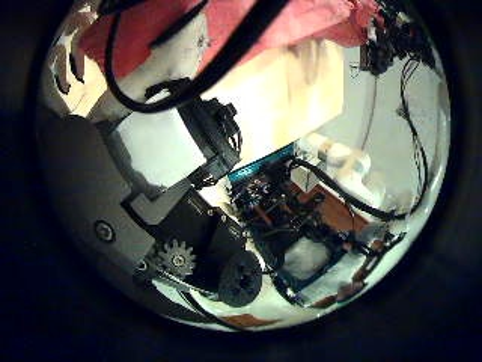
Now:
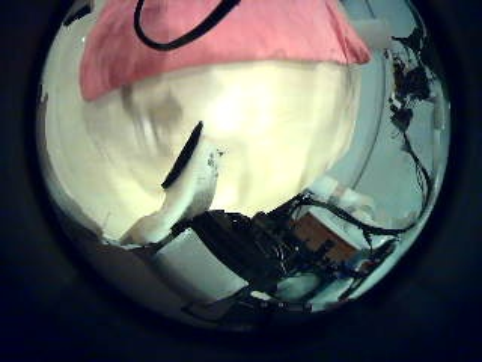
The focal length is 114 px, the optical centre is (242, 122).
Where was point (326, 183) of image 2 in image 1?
[314, 139]
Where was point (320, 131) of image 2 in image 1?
[286, 84]
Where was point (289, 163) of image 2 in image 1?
[259, 109]
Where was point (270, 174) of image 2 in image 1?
[242, 116]
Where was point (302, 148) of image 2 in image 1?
[268, 97]
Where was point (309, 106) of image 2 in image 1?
[265, 62]
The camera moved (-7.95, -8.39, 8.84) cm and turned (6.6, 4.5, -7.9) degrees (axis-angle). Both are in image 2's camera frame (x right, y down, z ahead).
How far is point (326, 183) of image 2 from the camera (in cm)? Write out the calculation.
In image 1: (314, 139)
Lens distortion: too large to triangulate
Depth by eye ~ 34.6 cm
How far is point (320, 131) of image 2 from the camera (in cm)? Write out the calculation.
In image 1: (286, 84)
Lens distortion: too large to triangulate
Depth by eye ~ 26.0 cm
